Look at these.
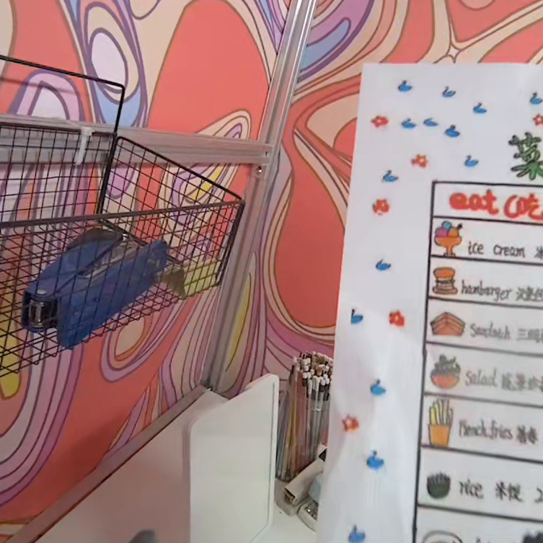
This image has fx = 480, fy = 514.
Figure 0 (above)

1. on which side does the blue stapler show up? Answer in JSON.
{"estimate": "left"}
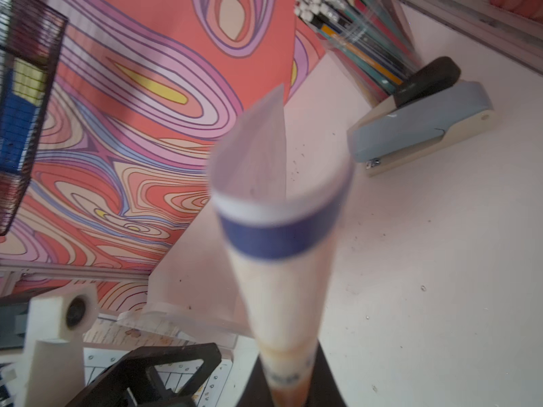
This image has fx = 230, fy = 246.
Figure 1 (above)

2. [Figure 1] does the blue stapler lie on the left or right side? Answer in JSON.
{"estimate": "right"}
